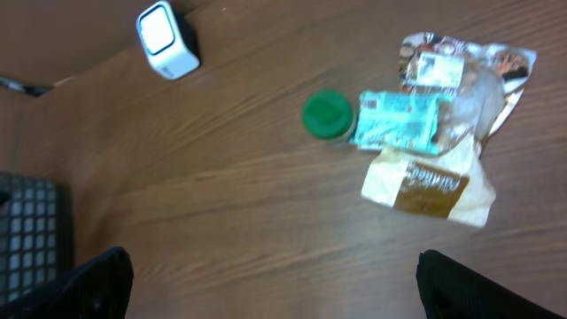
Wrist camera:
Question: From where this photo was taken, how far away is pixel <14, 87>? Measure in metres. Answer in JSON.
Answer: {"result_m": 0.928}

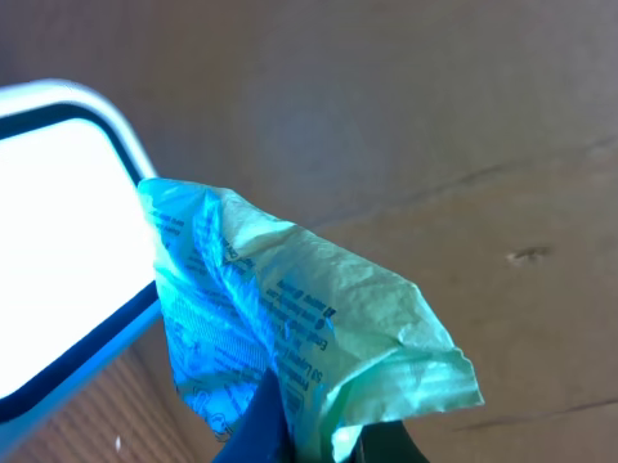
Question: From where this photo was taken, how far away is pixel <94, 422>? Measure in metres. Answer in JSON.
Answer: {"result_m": 0.209}

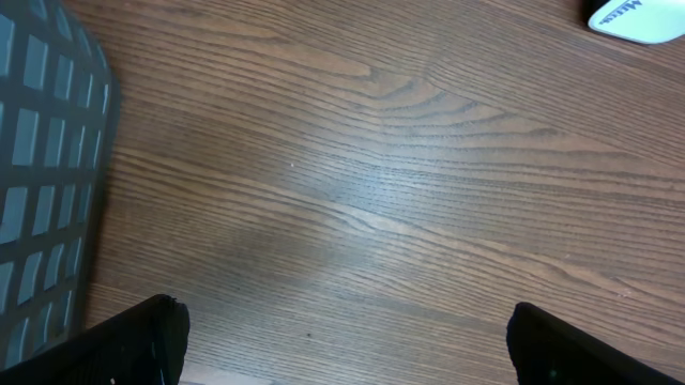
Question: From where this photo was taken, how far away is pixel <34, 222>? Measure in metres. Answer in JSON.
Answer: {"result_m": 0.177}

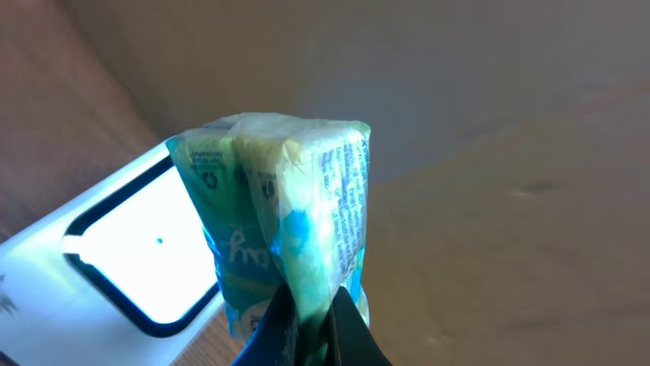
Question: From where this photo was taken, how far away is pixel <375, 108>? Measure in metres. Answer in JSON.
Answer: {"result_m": 0.211}

